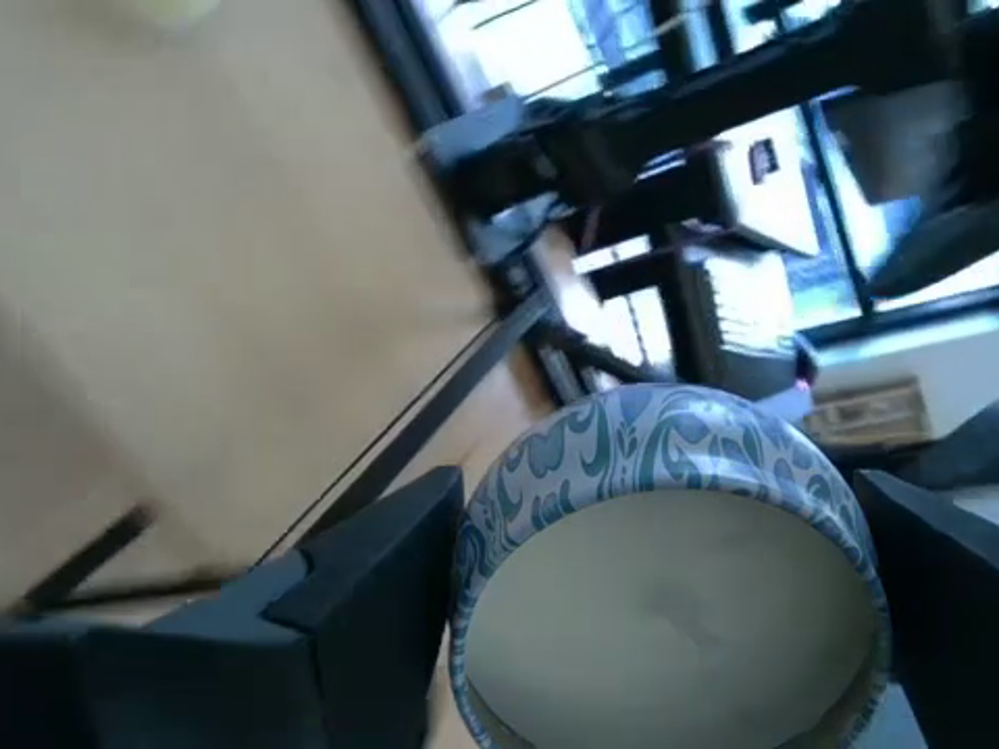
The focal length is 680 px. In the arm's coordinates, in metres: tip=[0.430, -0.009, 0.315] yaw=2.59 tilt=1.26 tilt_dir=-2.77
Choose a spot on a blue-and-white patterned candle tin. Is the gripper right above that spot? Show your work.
Blue-and-white patterned candle tin: pixel (662, 562)
Where the gripper would land: (76, 598)
Offset right in the image ≈ -0.007 m, after correcting for the viewing angle (in raw pixels, the point is right of the landing spot)
Offset up in the image ≈ -0.013 m, after correcting for the viewing angle (in raw pixels, the point is above the landing spot)
Image right, in the arm's axes = (cos(yaw), sin(yaw)) = (cos(2.59), sin(2.59)) = (-0.852, 0.524)
Image up, in the arm's axes = (-sin(yaw), cos(yaw)) = (-0.524, -0.852)
Move = offset right × image right + offset up × image up = -0.007 × (-0.852, 0.524) + (-0.013) × (-0.524, -0.852) = (0.013, 0.007) m
Target = tip + move = (0.430, -0.009) + (0.013, 0.007) = (0.443, -0.002) m
Length of the move = √(0.013² + 0.007²) = 0.015 m
Lined up (within 0.02 m)? 0.015 < 0.02, so yes
